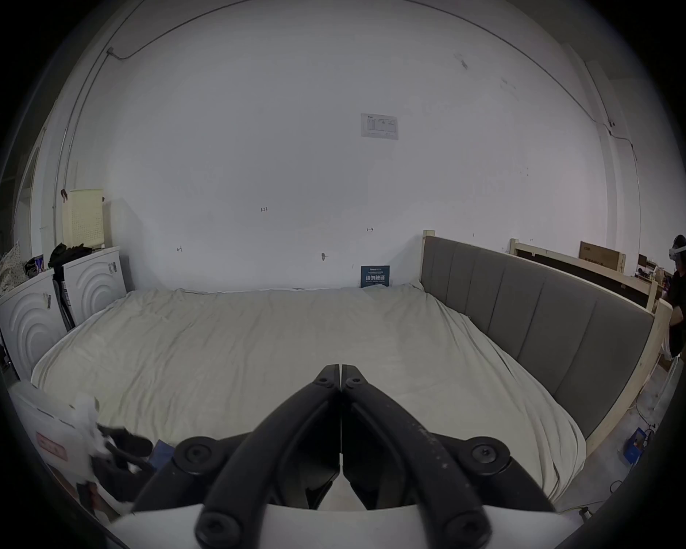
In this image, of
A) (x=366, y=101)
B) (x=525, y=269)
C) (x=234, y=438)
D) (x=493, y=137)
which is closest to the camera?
(x=234, y=438)

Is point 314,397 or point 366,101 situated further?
point 366,101

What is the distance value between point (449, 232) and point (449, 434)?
1197 mm

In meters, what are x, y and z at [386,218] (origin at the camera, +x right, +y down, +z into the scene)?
(0.257, -0.327, 1.170)

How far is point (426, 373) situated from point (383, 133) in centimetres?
122.7

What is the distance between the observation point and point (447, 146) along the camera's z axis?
3.501ft

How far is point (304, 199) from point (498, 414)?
122.3 cm

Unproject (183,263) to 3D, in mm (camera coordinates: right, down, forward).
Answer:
(-1073, -78, 1126)

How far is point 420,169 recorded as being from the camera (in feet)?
3.62

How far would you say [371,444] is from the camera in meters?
0.06

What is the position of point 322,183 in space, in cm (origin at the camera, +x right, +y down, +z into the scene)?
(-11.6, -51.3, 108.9)

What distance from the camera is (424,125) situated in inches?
40.31

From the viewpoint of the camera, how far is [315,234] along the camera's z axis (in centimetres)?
116.3

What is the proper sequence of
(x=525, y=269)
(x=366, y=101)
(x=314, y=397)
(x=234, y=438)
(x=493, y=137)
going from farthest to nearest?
(x=493, y=137) → (x=366, y=101) → (x=525, y=269) → (x=314, y=397) → (x=234, y=438)

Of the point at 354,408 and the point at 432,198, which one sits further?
the point at 432,198

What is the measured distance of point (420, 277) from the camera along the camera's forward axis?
116.3 cm

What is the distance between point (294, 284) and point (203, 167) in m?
0.95

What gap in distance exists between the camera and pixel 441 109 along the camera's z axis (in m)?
0.99

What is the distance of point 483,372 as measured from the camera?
16.98 inches

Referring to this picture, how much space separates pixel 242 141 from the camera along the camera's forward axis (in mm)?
974

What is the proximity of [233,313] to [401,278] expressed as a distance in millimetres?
973

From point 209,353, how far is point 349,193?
102.3 cm

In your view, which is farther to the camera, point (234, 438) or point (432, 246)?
point (432, 246)
